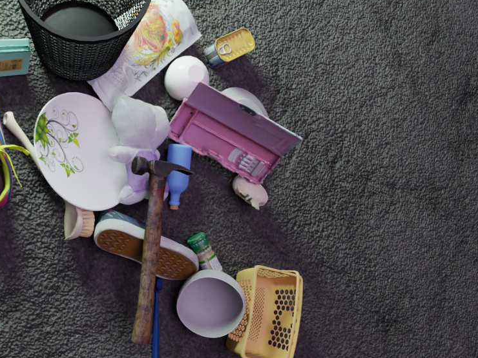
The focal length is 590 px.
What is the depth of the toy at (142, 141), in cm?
113.8
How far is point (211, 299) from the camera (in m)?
1.137
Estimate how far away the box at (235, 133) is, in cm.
118.0
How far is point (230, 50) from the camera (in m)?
1.255
